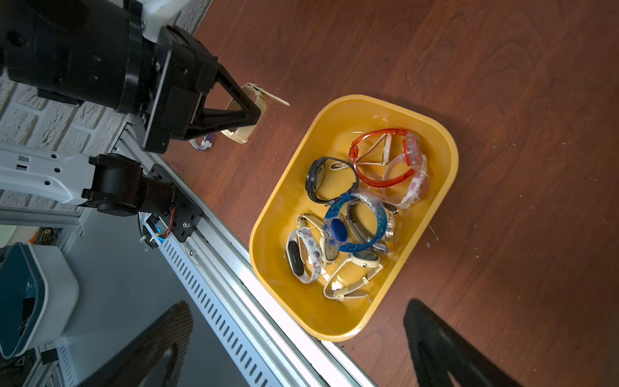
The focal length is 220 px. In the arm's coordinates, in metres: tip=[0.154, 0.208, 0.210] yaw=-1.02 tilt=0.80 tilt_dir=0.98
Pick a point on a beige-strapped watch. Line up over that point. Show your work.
Beige-strapped watch: at (364, 258)
Where the gripper would land: (363, 272)
Offset right in the image ~ 0.005 m
Offset up in the image ~ 0.017 m
Image right, in the arm's axes = (cos(yaw), sin(yaw)) = (cos(-1.02), sin(-1.02)) = (0.523, -0.852)
Image up, in the arm's axes = (-sin(yaw), cos(yaw)) = (0.852, 0.523)
Move = offset right * image right + offset up * image up = 0.005 * (0.523, -0.852) + 0.017 * (0.852, 0.523) = (0.017, 0.005) m
Target = tip + move = (0.154, 0.208) + (0.017, 0.005) = (0.171, 0.213) m
Length of the move = sqrt(0.017**2 + 0.005**2) = 0.018 m
Lined up already (within 0.02 m)? 0.018 < 0.02, so yes
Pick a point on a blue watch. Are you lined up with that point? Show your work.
Blue watch: at (336, 230)
Where the gripper would land: (363, 272)
Offset right in the image ~ -0.027 m
Offset up in the image ~ 0.047 m
Image right, in the arm's axes = (cos(yaw), sin(yaw)) = (cos(-1.02), sin(-1.02)) = (0.523, -0.852)
Image up, in the arm's axes = (-sin(yaw), cos(yaw)) = (0.852, 0.523)
Move = offset right * image right + offset up * image up = -0.027 * (0.523, -0.852) + 0.047 * (0.852, 0.523) = (0.026, 0.048) m
Target = tip + move = (0.154, 0.208) + (0.026, 0.048) = (0.180, 0.256) m
Length of the move = sqrt(0.026**2 + 0.048**2) = 0.055 m
Lined up (within 0.02 m)? 0.055 >= 0.02, so no
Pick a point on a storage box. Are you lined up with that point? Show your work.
Storage box: at (334, 320)
Where the gripper would land: (363, 272)
Offset right in the image ~ -0.031 m
Offset up in the image ~ -0.047 m
Image right, in the arm's axes = (cos(yaw), sin(yaw)) = (cos(-1.02), sin(-1.02)) = (0.523, -0.852)
Image up, in the arm's axes = (-sin(yaw), cos(yaw)) = (0.852, 0.523)
Move = offset right * image right + offset up * image up = -0.031 * (0.523, -0.852) + (-0.047) * (0.852, 0.523) = (-0.056, 0.002) m
Target = tip + move = (0.154, 0.208) + (-0.056, 0.002) = (0.098, 0.210) m
Length of the move = sqrt((-0.056)**2 + 0.002**2) = 0.056 m
Lined up (within 0.02 m)? 0.056 >= 0.02, so no
